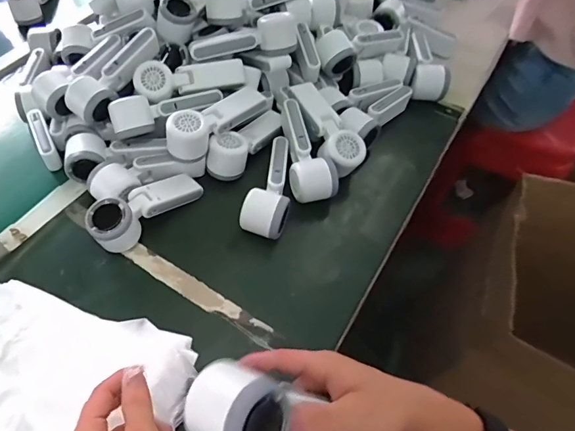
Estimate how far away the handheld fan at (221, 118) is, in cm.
61.4
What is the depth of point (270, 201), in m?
0.574
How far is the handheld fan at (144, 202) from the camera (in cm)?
57.4
